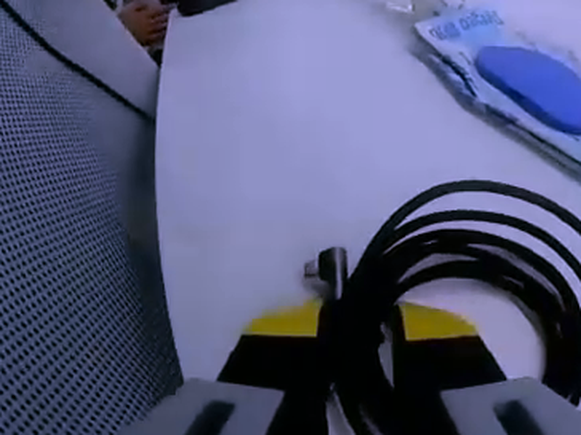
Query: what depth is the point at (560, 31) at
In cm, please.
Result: 25.2
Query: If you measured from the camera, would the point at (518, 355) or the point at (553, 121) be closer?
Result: point at (518, 355)
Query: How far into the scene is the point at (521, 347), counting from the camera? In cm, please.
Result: 10.2
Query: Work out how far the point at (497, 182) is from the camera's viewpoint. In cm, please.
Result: 15.0
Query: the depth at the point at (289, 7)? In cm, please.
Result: 36.5
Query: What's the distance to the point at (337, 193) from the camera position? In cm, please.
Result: 16.8
